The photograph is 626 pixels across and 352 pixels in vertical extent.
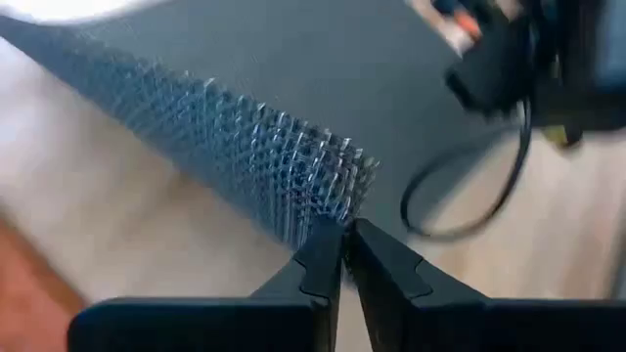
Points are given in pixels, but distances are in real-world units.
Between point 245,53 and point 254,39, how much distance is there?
23mm

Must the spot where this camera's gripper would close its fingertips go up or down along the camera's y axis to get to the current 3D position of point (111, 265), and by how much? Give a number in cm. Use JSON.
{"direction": "down", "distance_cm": 4.9}

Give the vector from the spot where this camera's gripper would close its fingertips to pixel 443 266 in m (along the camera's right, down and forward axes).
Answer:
(0.115, 0.066, 0.199)

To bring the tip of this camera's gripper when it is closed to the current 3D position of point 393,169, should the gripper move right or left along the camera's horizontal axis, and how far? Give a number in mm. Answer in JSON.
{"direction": "right", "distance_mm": 71}

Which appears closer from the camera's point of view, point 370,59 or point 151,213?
point 151,213

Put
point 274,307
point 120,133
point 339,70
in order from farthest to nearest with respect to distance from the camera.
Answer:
point 339,70 > point 120,133 > point 274,307

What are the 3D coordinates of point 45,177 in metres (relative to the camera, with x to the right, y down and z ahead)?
(-0.223, -0.002, 0.258)

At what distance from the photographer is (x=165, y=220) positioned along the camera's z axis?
0.27 m

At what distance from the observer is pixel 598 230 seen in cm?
36.7

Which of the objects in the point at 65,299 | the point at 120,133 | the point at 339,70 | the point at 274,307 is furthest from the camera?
the point at 339,70

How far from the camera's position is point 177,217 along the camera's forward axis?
270mm

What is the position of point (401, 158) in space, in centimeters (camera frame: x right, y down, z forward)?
(9.2, -2.2, 33.8)

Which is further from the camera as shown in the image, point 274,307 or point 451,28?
point 451,28

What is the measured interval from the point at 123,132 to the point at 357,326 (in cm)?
27.0

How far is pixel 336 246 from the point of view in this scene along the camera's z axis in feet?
0.27

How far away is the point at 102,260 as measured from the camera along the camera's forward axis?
24.8cm

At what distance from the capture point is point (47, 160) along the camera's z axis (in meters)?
0.26

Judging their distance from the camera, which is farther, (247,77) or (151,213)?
(247,77)

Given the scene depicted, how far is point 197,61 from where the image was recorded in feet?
1.05

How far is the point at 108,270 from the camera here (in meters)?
0.25

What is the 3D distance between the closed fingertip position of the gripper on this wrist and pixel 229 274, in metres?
0.19

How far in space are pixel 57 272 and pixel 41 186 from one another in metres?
0.07

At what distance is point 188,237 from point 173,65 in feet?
0.56

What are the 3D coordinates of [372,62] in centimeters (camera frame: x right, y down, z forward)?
(6.7, -14.0, 37.6)

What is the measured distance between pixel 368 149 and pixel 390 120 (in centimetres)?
4.8

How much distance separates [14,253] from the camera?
231 millimetres

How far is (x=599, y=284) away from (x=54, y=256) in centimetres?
52.2
